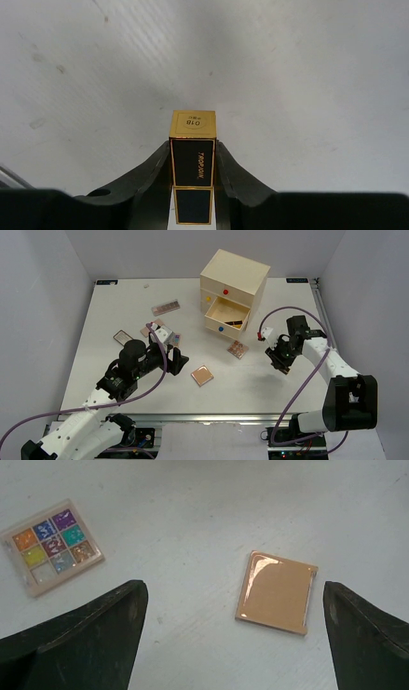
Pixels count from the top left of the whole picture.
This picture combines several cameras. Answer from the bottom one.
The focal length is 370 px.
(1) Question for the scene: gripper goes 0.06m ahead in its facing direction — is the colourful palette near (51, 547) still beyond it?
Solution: Yes.
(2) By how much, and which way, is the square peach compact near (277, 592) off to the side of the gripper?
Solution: Right by 0.034m.
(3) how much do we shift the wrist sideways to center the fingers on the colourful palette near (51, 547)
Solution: Left by 0.178m.
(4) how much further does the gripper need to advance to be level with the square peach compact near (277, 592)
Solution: 0.106m.
